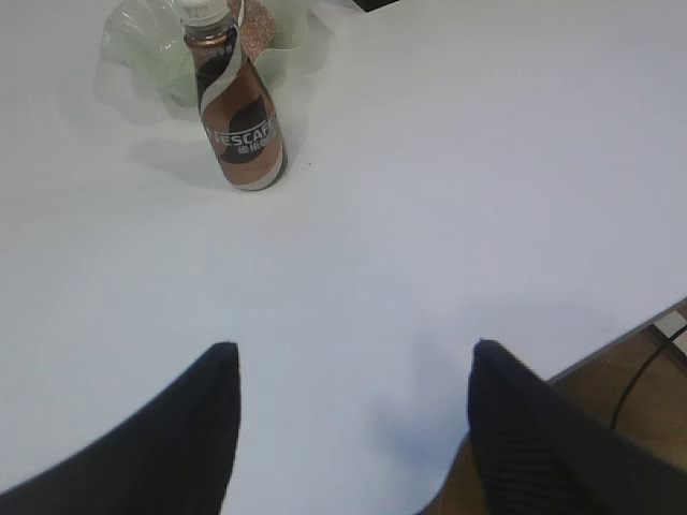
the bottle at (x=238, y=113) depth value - 0.387 m
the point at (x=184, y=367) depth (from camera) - 0.363 m
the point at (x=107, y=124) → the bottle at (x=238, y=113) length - 0.209 m
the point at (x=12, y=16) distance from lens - 0.674 m
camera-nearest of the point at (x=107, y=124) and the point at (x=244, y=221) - the point at (x=244, y=221)
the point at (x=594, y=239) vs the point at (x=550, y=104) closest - the point at (x=594, y=239)
